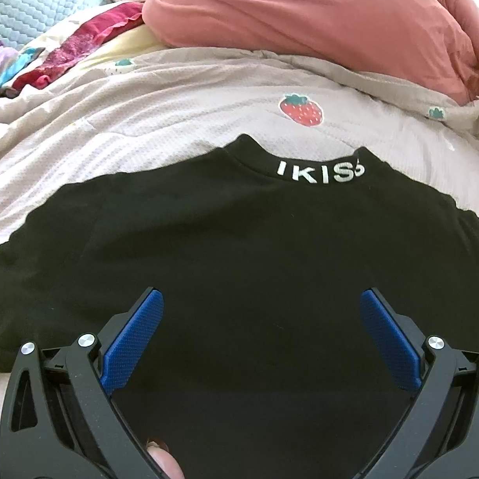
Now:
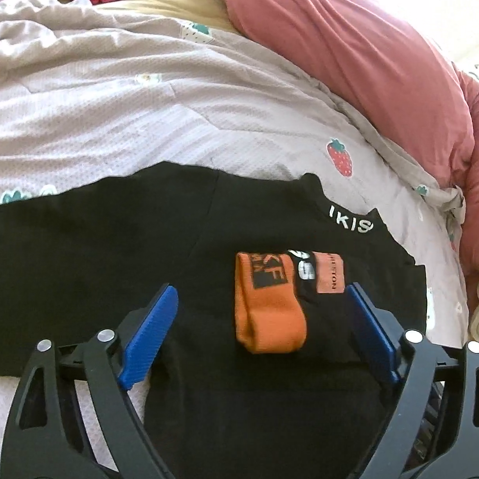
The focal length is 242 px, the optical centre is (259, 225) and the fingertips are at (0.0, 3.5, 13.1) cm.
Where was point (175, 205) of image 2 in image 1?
[68, 218]
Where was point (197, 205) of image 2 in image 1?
[88, 211]
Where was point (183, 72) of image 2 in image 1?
[101, 106]
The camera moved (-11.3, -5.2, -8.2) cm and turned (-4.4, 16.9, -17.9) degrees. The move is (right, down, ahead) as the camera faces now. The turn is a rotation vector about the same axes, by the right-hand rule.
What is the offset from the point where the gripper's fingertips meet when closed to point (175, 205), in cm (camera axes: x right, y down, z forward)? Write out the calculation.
Same point in image 1: (68, 218)
Lens distortion: too large to triangulate
Depth ≈ 17.8 cm
Right of the camera ≈ -6.5 cm
Down from the camera ≈ -1.5 cm
From the fingertips = (right, down, depth) - fingertips = (-6.5, -1.5, 17.8) - (0.0, 3.5, 13.1) = (-6.5, -5.0, 4.7) cm
Between the fingers? no
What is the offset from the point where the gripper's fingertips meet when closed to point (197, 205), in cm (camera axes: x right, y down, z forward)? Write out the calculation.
Same point in image 1: (88, 211)
Lens distortion: too large to triangulate
Depth ≈ 19.2 cm
Right of the camera = (x - centre x) * depth / focal length = (197 - 259) * 19.2 / 242 = -4.9 cm
Down from the camera = (y - centre y) * depth / focal length = (205 - 225) * 19.2 / 242 = -1.6 cm
From the fingertips = (right, down, depth) - fingertips = (-4.9, -1.6, 19.2) - (0.0, 3.5, 13.1) = (-4.9, -5.1, 6.1) cm
Between the fingers? no
